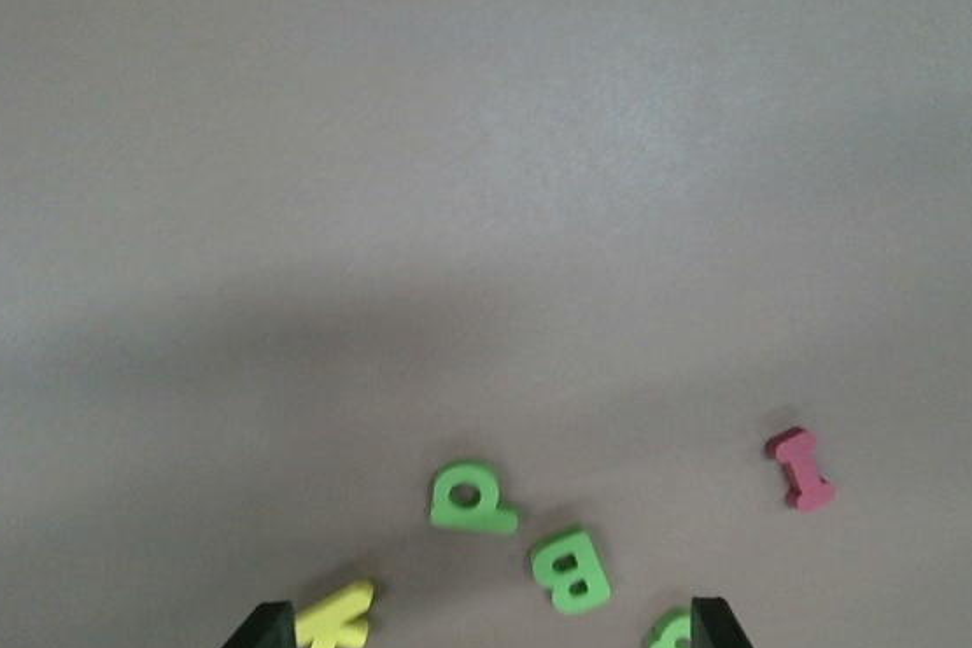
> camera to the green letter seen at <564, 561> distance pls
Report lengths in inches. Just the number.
10.2
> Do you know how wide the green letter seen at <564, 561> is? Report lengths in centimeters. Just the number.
2.3
